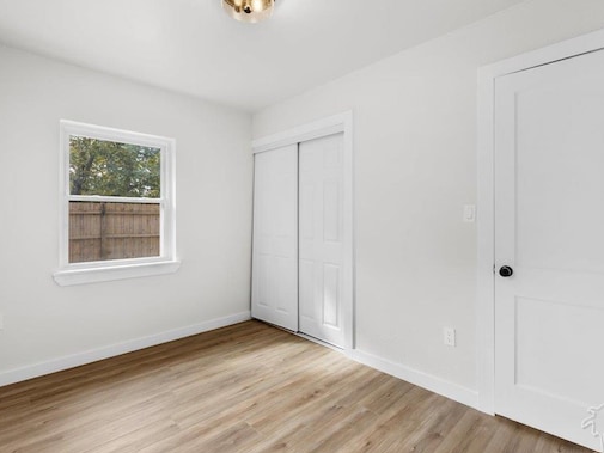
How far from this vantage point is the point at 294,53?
2610mm

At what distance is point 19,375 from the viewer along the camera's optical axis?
8.83 ft

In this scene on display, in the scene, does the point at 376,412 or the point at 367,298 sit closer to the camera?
the point at 376,412

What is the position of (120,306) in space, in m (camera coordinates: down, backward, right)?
(0.73, -3.19, -1.66)

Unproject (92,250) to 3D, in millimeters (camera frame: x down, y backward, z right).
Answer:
(211, -3109, -1865)

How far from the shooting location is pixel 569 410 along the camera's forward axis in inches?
72.2

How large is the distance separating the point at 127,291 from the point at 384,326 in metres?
2.35

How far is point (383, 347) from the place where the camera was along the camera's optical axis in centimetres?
276

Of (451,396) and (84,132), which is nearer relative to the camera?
(451,396)

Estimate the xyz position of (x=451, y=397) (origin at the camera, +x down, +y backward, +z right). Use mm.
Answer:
(1168, -2318, 1027)

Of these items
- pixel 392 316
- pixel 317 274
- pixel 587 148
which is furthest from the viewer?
pixel 317 274

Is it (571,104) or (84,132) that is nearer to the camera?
(571,104)

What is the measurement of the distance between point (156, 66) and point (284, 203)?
175cm

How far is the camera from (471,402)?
222cm

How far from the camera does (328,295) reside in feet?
10.9

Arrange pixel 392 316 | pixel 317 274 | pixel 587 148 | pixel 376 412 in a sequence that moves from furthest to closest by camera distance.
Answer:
pixel 317 274, pixel 392 316, pixel 376 412, pixel 587 148

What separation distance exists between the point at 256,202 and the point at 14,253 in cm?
225

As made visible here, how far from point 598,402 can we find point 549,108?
161 cm

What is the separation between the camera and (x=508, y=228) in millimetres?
2035

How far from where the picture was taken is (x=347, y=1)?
199cm

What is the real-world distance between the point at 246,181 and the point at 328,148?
124 cm

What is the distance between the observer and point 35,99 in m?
2.71

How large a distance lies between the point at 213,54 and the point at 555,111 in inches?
93.7
